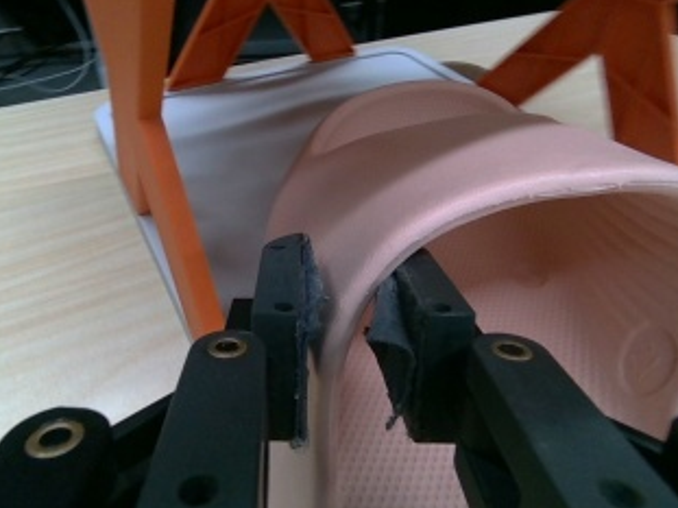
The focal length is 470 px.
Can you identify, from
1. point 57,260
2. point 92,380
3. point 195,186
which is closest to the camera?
point 92,380

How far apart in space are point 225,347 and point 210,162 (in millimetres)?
193

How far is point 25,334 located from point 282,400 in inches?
5.77

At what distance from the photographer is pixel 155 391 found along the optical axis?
0.525 feet

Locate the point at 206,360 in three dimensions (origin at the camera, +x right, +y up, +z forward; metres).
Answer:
(-0.019, -0.015, 0.066)

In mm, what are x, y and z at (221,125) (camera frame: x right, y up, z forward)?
(-70, 76, 274)

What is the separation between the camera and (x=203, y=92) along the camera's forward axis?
0.991ft

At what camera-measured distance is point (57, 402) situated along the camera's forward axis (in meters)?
0.154

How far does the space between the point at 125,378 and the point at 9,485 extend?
123 millimetres

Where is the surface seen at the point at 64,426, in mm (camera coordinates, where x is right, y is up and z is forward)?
(-35, -22, 57)

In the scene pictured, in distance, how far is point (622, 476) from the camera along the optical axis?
0.050 meters

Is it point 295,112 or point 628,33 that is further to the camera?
point 295,112

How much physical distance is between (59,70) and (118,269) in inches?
72.42

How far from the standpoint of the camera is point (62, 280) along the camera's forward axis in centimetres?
19.2

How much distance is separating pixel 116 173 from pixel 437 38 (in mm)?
312

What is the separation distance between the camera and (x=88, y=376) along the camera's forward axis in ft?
0.530

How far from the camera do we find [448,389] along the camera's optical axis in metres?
0.077

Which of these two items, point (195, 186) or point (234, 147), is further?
point (234, 147)

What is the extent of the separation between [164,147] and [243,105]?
0.178 metres

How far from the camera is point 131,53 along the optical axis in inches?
4.20

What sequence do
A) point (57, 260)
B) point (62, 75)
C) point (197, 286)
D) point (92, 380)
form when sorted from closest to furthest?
point (197, 286) < point (92, 380) < point (57, 260) < point (62, 75)

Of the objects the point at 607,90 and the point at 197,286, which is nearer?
the point at 197,286

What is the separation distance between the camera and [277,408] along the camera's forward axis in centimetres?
7.6
